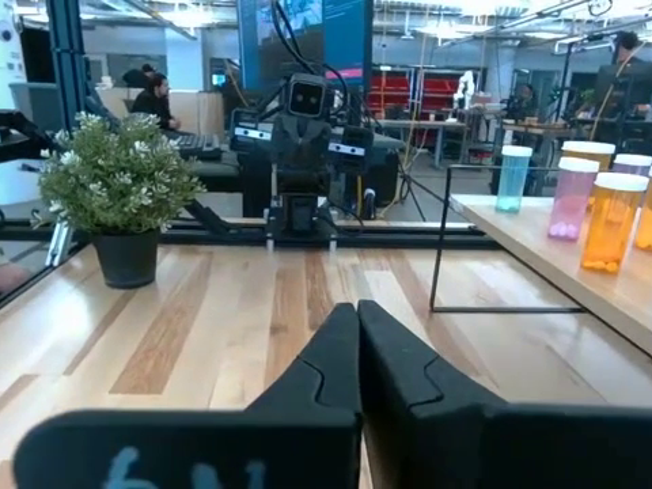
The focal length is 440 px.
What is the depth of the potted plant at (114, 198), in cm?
53.1
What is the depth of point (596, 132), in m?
4.210
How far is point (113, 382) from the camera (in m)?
0.393
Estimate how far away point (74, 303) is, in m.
0.538
